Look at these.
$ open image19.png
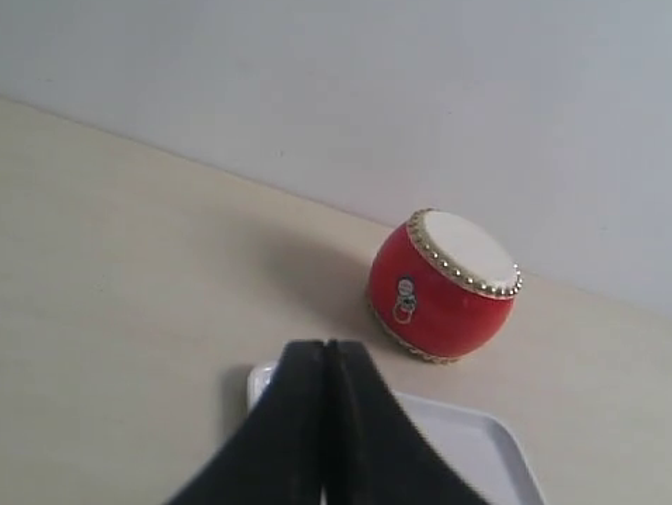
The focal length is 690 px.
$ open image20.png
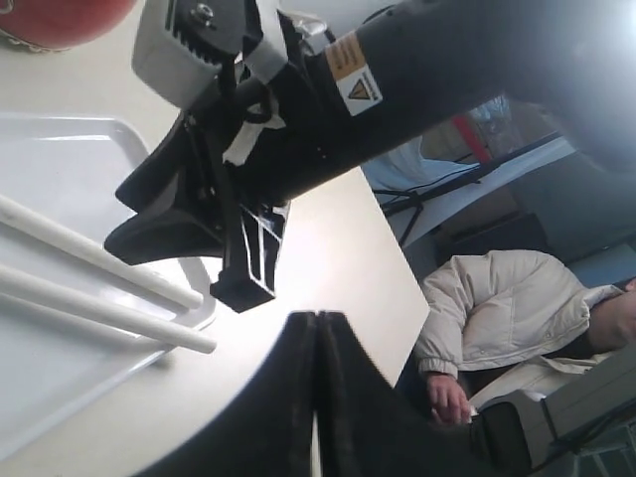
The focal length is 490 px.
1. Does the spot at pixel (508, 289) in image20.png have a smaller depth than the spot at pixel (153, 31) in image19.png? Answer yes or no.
no
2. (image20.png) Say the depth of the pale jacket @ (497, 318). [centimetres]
120.9
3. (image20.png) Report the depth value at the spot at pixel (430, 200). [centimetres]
212.2
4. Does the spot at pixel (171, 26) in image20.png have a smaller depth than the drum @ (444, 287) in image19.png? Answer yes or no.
yes
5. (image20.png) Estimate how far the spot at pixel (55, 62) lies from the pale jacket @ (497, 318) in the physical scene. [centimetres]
110.8
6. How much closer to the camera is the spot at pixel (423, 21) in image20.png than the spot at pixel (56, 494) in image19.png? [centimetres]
21.2
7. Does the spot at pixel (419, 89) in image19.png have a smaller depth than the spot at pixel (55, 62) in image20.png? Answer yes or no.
no
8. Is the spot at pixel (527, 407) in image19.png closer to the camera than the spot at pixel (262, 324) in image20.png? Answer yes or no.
no
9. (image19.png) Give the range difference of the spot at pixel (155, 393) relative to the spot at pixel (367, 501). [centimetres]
41.7
